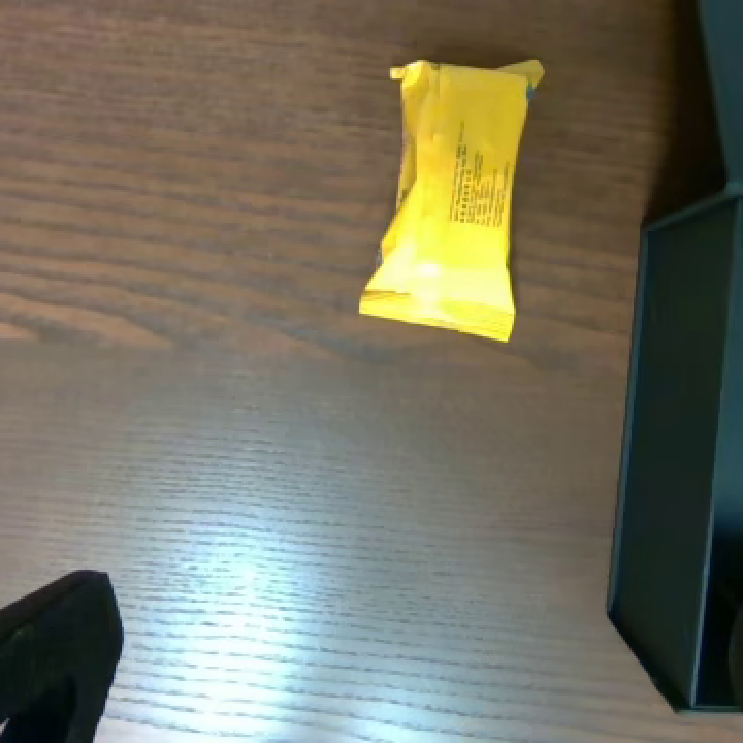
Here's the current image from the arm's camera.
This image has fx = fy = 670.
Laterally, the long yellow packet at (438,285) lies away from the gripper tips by 0.7 cm right.
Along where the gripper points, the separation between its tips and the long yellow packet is 19.4 cm.
